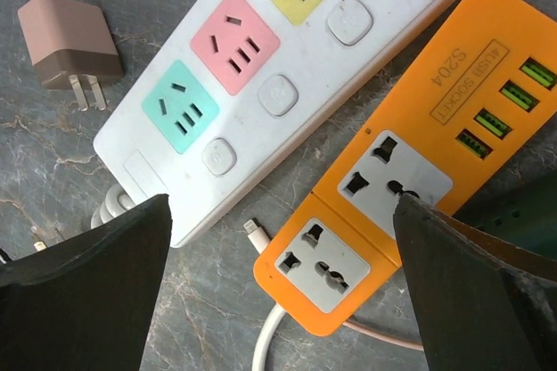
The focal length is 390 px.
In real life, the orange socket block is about 15.8 centimeters long.
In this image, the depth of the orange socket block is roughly 13.4 centimeters.
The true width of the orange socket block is 4.8 centimeters.
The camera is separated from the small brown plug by 20.0 centimeters.
